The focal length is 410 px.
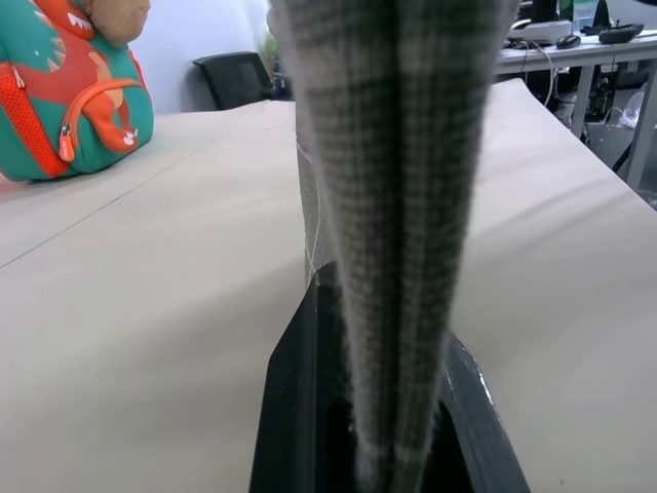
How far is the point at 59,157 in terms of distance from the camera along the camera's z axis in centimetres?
40.5

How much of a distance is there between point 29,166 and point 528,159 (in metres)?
0.477

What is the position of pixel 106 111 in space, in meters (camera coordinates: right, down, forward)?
(-0.229, -0.142, 0.414)

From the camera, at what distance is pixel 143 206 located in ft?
1.073

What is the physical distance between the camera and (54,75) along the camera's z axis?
0.379m

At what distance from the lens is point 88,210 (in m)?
0.336

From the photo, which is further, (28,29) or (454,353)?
(28,29)

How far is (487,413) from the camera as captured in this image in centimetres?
6.2

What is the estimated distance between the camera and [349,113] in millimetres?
51

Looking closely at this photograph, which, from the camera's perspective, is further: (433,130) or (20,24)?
(20,24)

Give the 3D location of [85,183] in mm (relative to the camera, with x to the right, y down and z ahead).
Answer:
(-245, -66, 405)

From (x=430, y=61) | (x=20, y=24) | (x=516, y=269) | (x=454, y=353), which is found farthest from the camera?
(x=20, y=24)

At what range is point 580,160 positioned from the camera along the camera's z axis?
12.05 inches

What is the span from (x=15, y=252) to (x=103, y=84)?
0.738 ft

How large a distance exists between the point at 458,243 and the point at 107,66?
0.495 m

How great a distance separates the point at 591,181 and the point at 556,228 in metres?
0.080

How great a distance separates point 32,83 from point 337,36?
0.447m

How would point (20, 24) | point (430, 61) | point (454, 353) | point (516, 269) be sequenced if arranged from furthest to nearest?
1. point (20, 24)
2. point (516, 269)
3. point (454, 353)
4. point (430, 61)

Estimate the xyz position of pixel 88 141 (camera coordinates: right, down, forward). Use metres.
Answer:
(-0.240, -0.107, 0.401)

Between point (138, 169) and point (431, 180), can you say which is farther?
point (138, 169)

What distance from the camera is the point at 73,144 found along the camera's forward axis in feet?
1.292

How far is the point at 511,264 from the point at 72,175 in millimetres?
438

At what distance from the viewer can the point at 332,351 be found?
2.59 inches
